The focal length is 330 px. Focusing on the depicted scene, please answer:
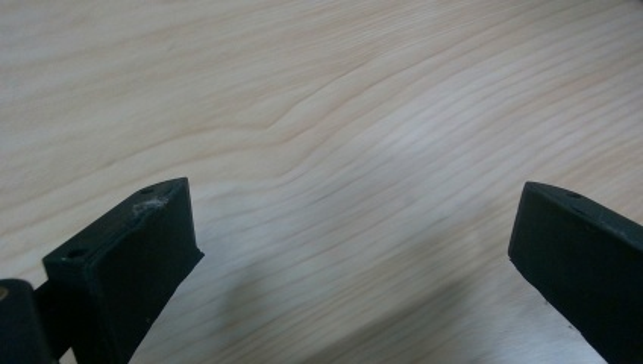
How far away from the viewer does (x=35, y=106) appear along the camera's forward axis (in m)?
0.15

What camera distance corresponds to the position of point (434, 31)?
170 mm

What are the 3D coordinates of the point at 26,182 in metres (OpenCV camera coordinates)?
(-0.122, 0.000, 0.135)

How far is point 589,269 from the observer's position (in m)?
0.06

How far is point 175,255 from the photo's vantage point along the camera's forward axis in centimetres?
7.7

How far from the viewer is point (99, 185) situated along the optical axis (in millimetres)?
134

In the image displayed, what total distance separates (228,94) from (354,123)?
6.1 centimetres

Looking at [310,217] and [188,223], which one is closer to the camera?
[188,223]

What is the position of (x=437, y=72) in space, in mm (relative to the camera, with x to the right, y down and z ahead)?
(56, -53, 157)

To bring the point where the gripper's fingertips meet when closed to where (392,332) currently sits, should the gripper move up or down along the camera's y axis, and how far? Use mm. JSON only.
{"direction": "down", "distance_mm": 41}

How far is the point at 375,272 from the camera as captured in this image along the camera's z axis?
4.52 inches

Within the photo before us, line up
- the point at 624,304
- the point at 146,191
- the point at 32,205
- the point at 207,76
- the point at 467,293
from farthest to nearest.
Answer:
1. the point at 207,76
2. the point at 32,205
3. the point at 467,293
4. the point at 146,191
5. the point at 624,304

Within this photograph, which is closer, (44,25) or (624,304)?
(624,304)

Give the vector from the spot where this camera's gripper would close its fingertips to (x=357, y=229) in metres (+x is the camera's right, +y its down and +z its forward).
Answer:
(0.004, 0.010, 0.009)

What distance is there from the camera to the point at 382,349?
0.337ft

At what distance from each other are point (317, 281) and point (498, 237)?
67 millimetres

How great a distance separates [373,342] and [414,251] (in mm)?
34

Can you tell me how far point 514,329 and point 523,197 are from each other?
5.2 centimetres

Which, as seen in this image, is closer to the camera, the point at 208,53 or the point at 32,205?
the point at 32,205

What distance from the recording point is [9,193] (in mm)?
133

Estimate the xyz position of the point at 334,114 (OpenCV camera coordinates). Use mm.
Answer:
(6, -30, 148)

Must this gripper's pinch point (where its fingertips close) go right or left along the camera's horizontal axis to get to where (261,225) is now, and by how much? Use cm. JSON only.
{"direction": "left", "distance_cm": 3.2}

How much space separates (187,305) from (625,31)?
236mm

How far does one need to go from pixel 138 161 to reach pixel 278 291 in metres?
0.08

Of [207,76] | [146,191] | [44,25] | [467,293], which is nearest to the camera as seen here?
[146,191]

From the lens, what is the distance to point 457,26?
17.1 centimetres

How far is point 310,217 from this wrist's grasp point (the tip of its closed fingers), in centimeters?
1.9
